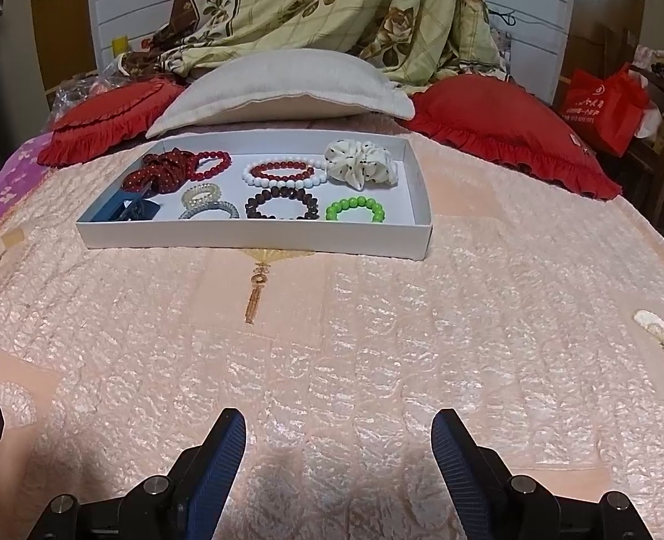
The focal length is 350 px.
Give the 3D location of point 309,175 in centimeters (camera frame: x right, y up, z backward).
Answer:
(-2.5, 10.4, -37.2)

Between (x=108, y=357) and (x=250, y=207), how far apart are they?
0.185 m

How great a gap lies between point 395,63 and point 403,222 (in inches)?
33.72

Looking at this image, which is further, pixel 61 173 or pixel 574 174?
pixel 61 173

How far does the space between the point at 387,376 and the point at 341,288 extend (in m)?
0.078

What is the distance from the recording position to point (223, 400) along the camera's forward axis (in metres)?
0.182

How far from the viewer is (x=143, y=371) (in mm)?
194

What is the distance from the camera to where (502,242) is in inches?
11.99

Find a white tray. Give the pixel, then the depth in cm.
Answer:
(251, 240), 27.9 cm

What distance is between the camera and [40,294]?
0.245 metres

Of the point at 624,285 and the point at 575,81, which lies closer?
the point at 624,285

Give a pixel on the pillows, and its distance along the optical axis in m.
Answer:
(285,85), 0.466 m

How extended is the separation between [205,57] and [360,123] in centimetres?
59.6

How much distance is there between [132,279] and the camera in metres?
0.258

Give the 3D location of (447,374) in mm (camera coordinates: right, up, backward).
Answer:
(71, -63, -198)

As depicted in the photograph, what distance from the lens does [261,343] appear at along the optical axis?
0.700 ft

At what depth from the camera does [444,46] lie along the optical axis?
0.855 m

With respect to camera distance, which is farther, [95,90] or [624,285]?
[95,90]

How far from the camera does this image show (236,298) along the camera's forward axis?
24.2 centimetres
